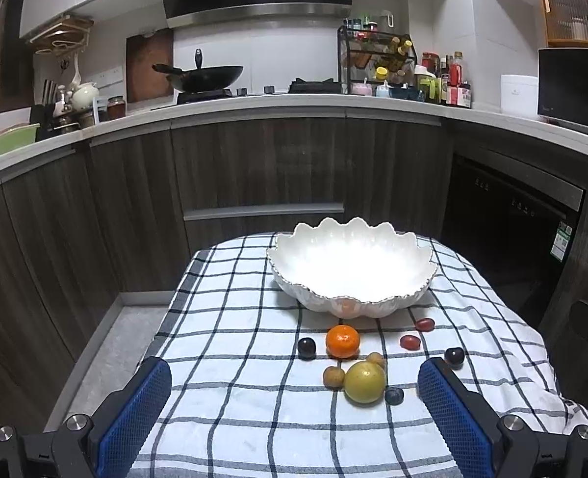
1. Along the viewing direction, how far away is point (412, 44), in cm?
110.7 cm
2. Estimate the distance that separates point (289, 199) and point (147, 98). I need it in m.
0.982 m
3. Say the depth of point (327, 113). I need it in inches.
36.8 in
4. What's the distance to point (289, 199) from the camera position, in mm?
1058 mm
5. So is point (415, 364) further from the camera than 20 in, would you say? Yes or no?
no
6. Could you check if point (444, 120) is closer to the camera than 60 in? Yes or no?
yes
